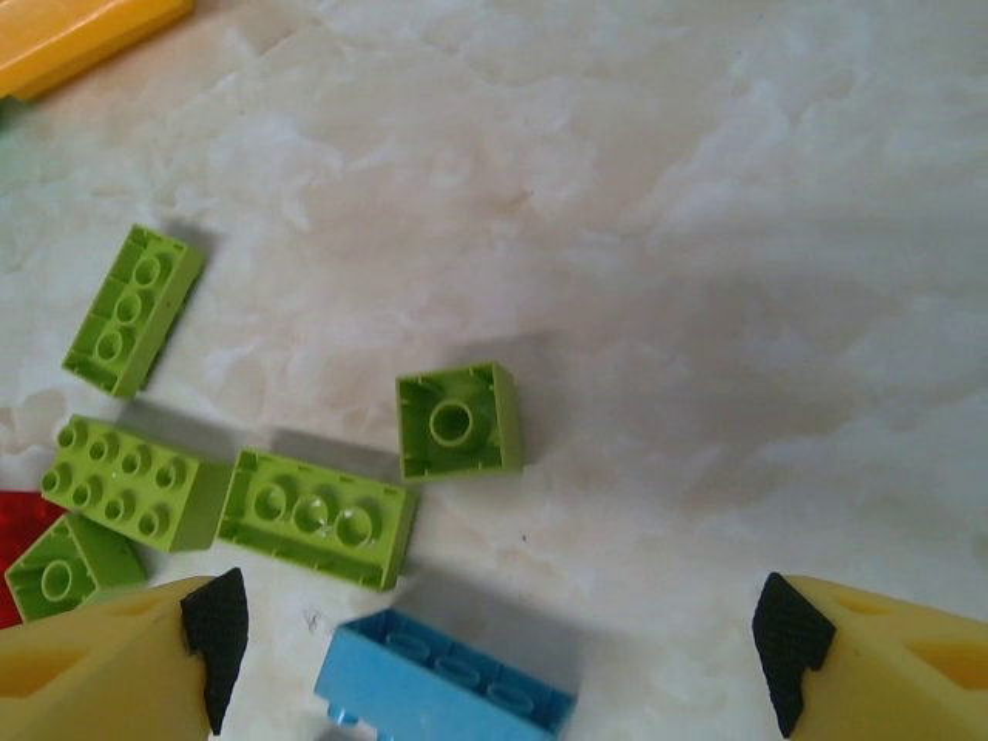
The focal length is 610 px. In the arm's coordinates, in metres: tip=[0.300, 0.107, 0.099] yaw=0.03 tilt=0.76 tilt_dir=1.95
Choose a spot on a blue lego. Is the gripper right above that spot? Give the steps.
Blue lego: at (392, 675)
Where the gripper would land: (591, 571)
Gap right in the picture: about -0.047 m
Gap up in the picture: about -0.025 m
Picture right, in the arm's axes = (cos(yaw), sin(yaw)) = (cos(0.03), sin(0.03)) = (1.000, 0.030)
Picture up, in the arm's axes = (-sin(yaw), cos(yaw)) = (-0.030, 1.000)
Move = gap right * picture right + gap up * picture up = -0.047 * (1.000, 0.030) + (-0.025) * (-0.030, 1.000) = (-0.046, -0.026) m
Target = tip + move = (0.300, 0.107) + (-0.046, -0.026) = (0.254, 0.081) m
Distance to move = sqrt((-0.046)^2 + (-0.026)^2) = 0.053 m
Lined up (within 0.02 m)? 0.053 >= 0.02, so no
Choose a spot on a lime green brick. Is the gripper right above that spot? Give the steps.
Lime green brick: at (156, 269)
Where the gripper would land: (591, 571)
Gap right in the picture: about -0.159 m
Gap up in the picture: about 0.110 m
Picture right, in the arm's axes = (cos(yaw), sin(yaw)) = (cos(0.03), sin(0.03)) = (1.000, 0.030)
Picture up, in the arm's axes = (-sin(yaw), cos(yaw)) = (-0.030, 1.000)
Move = gap right * picture right + gap up * picture up = -0.159 * (1.000, 0.030) + 0.110 * (-0.030, 1.000) = (-0.162, 0.105) m
Target = tip + move = (0.300, 0.107) + (-0.162, 0.105) = (0.138, 0.212) m
Distance to move = sqrt((-0.162)^2 + 0.105^2) = 0.193 m
Lined up (within 0.02 m)? 0.193 >= 0.02, so no
